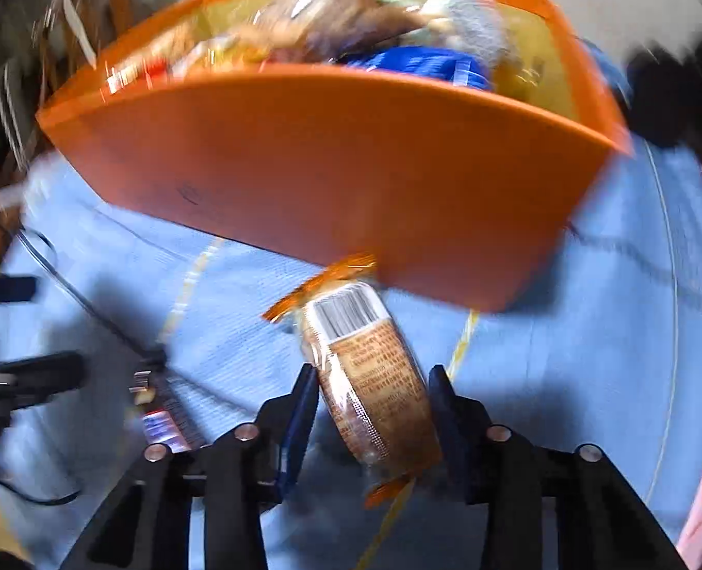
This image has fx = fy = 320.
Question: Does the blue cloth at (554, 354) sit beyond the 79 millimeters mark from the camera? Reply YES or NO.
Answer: YES.

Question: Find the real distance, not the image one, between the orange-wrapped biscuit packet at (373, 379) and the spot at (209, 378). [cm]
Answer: 9.2

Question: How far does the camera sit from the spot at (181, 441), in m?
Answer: 0.132

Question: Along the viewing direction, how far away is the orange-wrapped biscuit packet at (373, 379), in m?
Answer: 0.117

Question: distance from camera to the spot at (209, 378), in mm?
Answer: 152

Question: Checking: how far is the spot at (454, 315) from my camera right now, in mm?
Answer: 156

